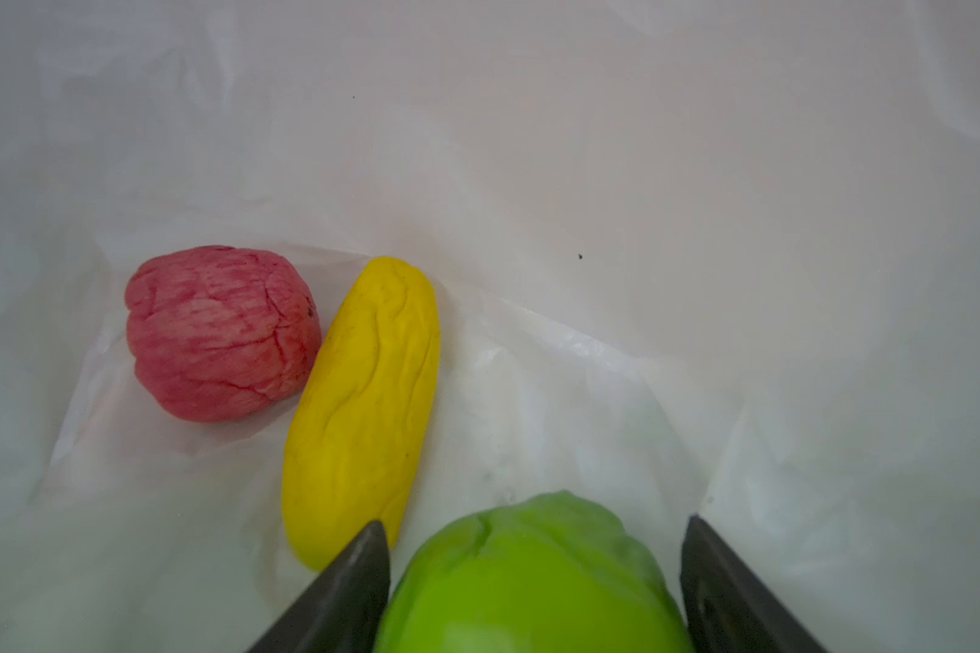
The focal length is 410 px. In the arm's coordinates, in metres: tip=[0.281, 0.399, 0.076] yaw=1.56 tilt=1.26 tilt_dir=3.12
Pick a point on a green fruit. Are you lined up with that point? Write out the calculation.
Green fruit: at (532, 581)
Going straight down, the gripper lands at: (530, 543)
Gap right in the image ≈ -0.001 m
Gap up in the image ≈ -0.011 m
Image right, in the arm's axes = (cos(yaw), sin(yaw)) = (cos(1.56), sin(1.56)) = (0.011, 1.000)
Image up, in the arm's axes = (-sin(yaw), cos(yaw)) = (-1.000, 0.011)
Move = gap right × image right + gap up × image up = -0.001 × (0.011, 1.000) + (-0.011) × (-1.000, 0.011) = (0.011, -0.001) m
New position = tip + move = (0.281, 0.399) + (0.011, -0.001) = (0.292, 0.398) m
Distance to move = √(0.011² + (-0.001)²) = 0.011 m
Lined up (within 0.02 m)? 0.011 < 0.02, so yes
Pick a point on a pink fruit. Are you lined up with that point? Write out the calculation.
Pink fruit: at (221, 334)
Going straight down, the gripper lands at: (530, 543)
Gap right in the image ≈ -0.123 m
Gap up in the image ≈ 0.080 m
Image right, in the arm's axes = (cos(yaw), sin(yaw)) = (cos(1.56), sin(1.56)) = (0.011, 1.000)
Image up, in the arm's axes = (-sin(yaw), cos(yaw)) = (-1.000, 0.011)
Move = gap right × image right + gap up × image up = -0.123 × (0.011, 1.000) + 0.080 × (-1.000, 0.011) = (-0.081, -0.122) m
New position = tip + move = (0.281, 0.399) + (-0.081, -0.122) = (0.200, 0.277) m
Distance to move = √((-0.081)² + (-0.122)²) = 0.146 m
Lined up (within 0.02 m)? 0.146 ≥ 0.02, so no
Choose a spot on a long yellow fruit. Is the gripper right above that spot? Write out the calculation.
Long yellow fruit: at (364, 404)
Going straight down, the gripper lands at: (530, 543)
Gap right in the image ≈ -0.062 m
Gap up in the image ≈ 0.056 m
Image right, in the arm's axes = (cos(yaw), sin(yaw)) = (cos(1.56), sin(1.56)) = (0.011, 1.000)
Image up, in the arm's axes = (-sin(yaw), cos(yaw)) = (-1.000, 0.011)
Move = gap right × image right + gap up × image up = -0.062 × (0.011, 1.000) + 0.056 × (-1.000, 0.011) = (-0.057, -0.061) m
New position = tip + move = (0.281, 0.399) + (-0.057, -0.061) = (0.224, 0.338) m
Distance to move = √((-0.057)² + (-0.061)²) = 0.083 m
Lined up (within 0.02 m)? 0.083 ≥ 0.02, so no
